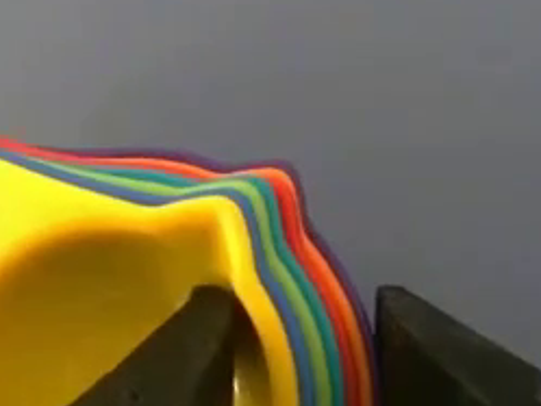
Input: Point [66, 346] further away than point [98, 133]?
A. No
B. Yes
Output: A.
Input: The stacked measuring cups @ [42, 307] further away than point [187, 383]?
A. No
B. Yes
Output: B.
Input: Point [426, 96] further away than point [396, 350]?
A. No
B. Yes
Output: B.
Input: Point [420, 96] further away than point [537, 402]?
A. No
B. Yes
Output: B.
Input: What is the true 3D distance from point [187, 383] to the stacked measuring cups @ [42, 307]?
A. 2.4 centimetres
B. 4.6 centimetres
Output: B.
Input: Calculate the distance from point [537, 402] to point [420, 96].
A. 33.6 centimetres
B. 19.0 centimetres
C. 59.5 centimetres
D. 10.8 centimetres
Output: D.
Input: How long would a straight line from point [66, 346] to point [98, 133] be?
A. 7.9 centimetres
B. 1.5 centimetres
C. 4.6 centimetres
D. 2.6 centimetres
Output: A.
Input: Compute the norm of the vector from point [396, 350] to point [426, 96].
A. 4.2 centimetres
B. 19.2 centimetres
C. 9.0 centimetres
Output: C.
